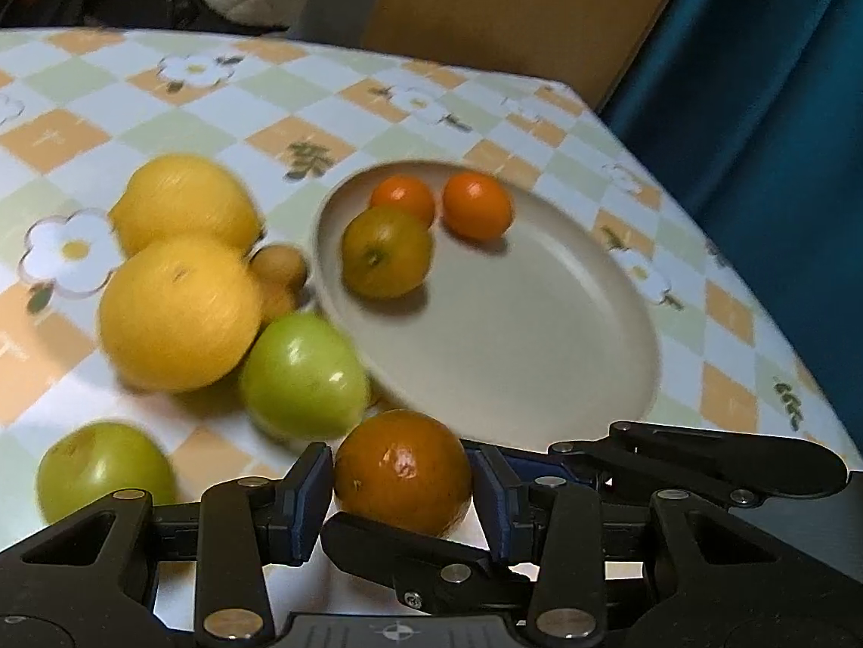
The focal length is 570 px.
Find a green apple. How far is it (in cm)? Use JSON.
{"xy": [305, 387], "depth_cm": 19.1}
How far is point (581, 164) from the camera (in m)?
0.472
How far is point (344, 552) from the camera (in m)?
0.142
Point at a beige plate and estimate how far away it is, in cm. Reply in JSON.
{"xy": [527, 339], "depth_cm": 29.2}
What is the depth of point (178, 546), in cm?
9.3
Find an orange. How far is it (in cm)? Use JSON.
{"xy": [477, 209], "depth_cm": 31.0}
